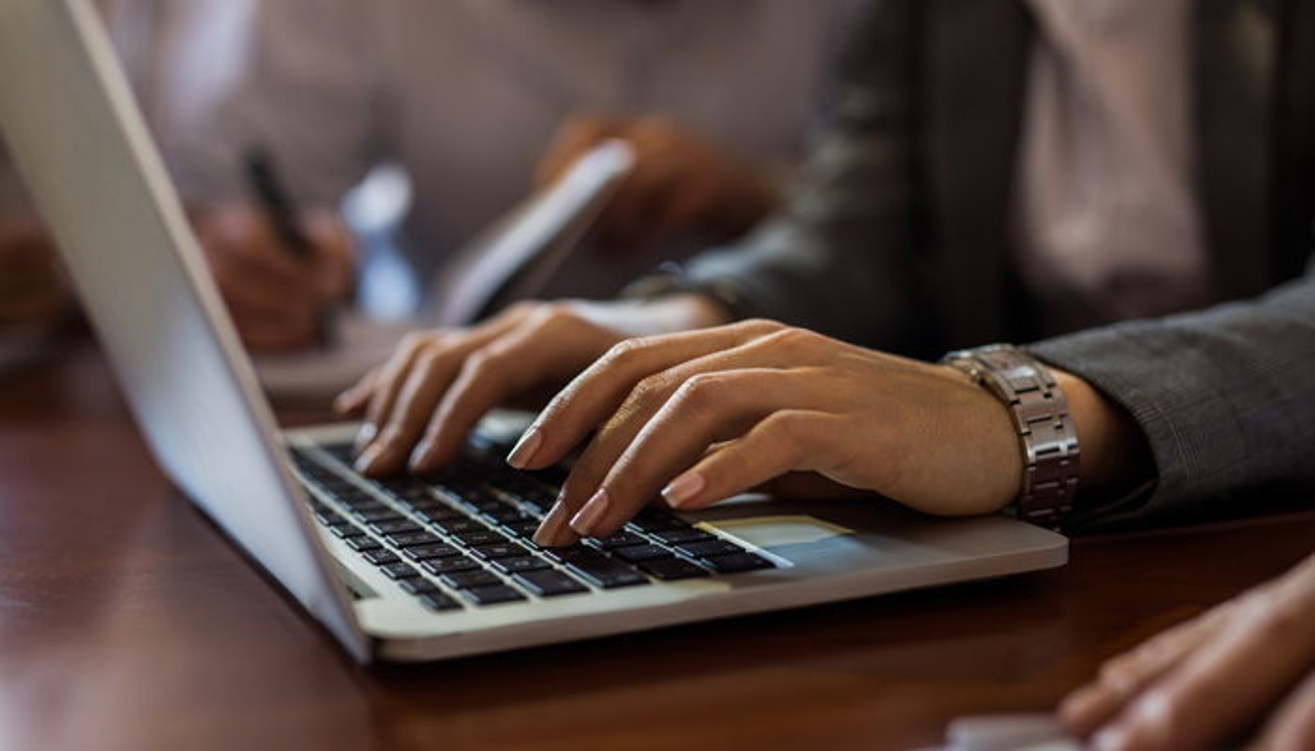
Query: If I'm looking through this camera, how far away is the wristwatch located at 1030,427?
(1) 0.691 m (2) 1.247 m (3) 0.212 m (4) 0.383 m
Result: (1)
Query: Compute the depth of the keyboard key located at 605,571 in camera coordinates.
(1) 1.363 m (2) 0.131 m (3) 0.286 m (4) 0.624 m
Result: (4)
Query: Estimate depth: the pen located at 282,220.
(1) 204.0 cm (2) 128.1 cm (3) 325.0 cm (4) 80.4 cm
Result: (2)
